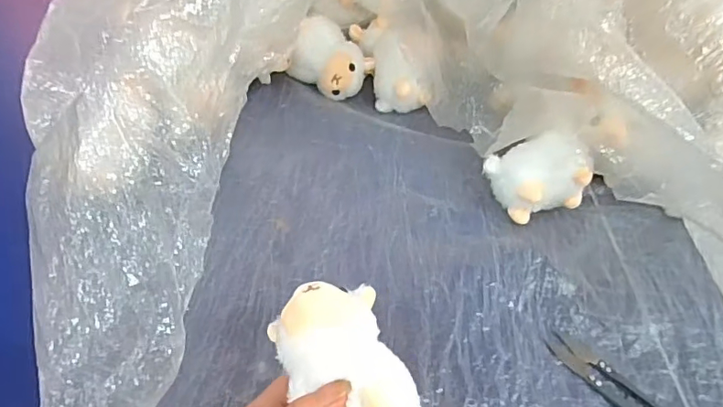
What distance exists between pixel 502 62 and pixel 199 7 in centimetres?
29.1

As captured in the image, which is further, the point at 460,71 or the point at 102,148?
the point at 460,71

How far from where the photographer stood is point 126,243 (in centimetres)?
30.0

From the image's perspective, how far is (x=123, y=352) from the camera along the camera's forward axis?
0.979 ft

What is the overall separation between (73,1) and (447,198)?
0.33 meters

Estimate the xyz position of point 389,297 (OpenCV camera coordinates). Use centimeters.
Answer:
(2.1, 7.4, 40.2)

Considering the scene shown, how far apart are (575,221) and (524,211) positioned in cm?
5.0

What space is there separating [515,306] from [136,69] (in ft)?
1.05

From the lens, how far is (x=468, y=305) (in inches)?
15.85

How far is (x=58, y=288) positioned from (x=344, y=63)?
0.34 m

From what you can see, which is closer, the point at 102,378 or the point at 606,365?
the point at 102,378

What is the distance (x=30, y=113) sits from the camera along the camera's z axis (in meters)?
0.36

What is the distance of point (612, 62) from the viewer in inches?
14.79

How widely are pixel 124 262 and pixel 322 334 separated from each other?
5.04 inches

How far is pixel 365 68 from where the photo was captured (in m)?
0.54

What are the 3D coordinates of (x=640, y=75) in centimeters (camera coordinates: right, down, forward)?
(18.6, -8.5, 36.5)

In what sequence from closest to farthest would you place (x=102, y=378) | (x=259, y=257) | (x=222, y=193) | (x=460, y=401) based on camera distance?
(x=102, y=378) < (x=460, y=401) < (x=259, y=257) < (x=222, y=193)

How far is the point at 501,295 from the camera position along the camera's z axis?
0.41 m

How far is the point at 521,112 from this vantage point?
0.45 metres

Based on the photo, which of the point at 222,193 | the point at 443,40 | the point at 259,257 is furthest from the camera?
the point at 443,40

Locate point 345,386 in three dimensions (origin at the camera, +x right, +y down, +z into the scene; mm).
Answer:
(-8, 92, 255)

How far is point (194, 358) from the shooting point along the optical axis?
34.8cm
